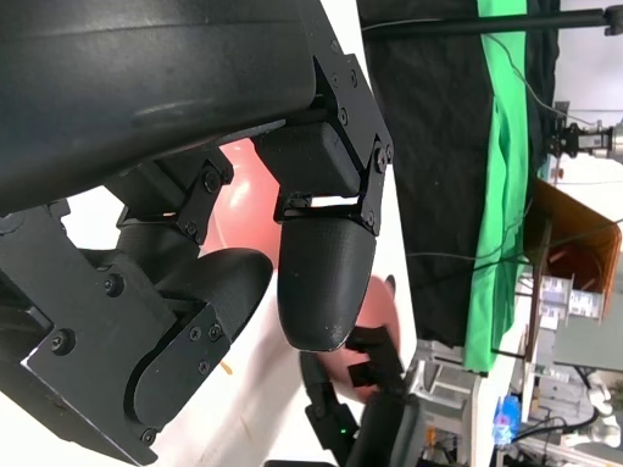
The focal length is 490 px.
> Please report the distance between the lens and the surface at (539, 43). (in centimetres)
~99.3 cm
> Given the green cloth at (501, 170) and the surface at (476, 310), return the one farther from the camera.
The surface at (476, 310)
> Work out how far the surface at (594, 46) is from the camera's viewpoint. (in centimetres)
~153.5 cm
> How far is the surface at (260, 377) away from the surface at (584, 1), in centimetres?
~154.0 cm
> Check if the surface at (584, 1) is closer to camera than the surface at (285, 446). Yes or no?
No
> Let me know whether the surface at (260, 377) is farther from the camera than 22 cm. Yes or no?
Yes
